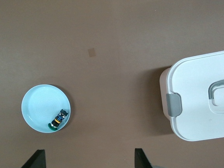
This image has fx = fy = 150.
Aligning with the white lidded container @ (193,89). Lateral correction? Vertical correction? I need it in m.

0.257 m to the right and 0.055 m up

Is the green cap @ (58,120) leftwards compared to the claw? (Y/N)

Y

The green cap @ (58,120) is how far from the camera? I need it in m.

0.545 m

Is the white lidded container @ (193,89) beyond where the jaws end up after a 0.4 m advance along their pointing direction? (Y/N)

N

